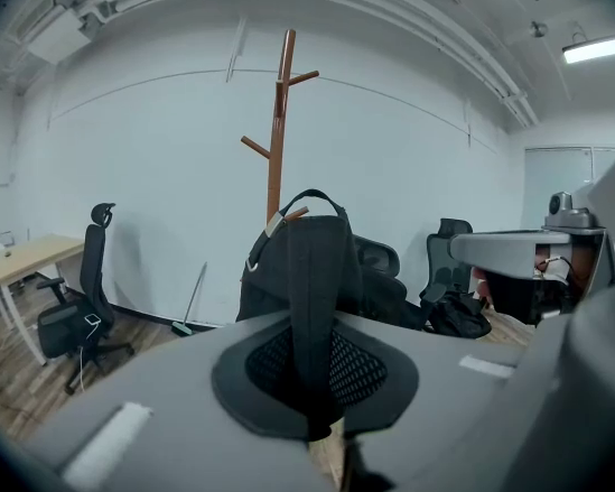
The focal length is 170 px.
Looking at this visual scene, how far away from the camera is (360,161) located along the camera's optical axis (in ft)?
3.863

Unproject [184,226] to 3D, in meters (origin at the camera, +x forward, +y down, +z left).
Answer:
(1.100, -0.125, 0.919)

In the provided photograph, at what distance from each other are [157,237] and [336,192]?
4.756 ft

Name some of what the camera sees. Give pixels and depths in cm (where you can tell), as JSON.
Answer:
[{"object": "brown wooden coat rack", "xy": [277, 129], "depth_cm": 35.4}, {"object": "cap", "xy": [297, 262]}]

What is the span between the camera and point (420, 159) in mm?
1242

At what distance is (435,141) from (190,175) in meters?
2.151

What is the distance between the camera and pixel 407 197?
1319mm

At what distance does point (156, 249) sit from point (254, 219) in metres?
0.868

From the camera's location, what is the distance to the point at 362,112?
1.063 m

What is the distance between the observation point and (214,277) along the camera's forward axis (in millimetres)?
1236

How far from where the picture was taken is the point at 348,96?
3.318 feet

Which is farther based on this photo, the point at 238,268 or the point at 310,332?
the point at 238,268

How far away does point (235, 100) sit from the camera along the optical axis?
2.968 feet

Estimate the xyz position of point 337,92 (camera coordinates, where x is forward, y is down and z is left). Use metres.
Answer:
(0.991, -1.183, -0.232)

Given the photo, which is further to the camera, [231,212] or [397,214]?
[397,214]

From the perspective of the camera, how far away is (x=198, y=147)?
963 mm

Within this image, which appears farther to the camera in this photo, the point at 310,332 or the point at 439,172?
the point at 439,172

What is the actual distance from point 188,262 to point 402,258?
184.0 cm
